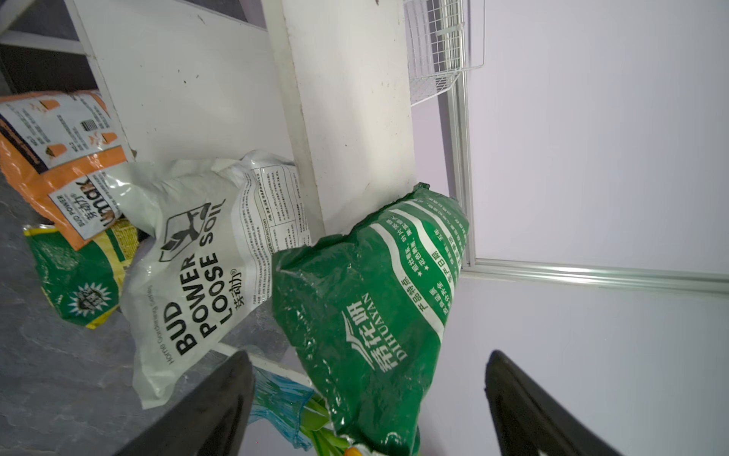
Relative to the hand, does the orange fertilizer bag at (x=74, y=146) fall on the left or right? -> Left
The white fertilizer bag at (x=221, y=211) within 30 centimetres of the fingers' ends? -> Yes
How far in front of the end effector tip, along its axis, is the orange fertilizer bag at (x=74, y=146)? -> 19.2 centimetres
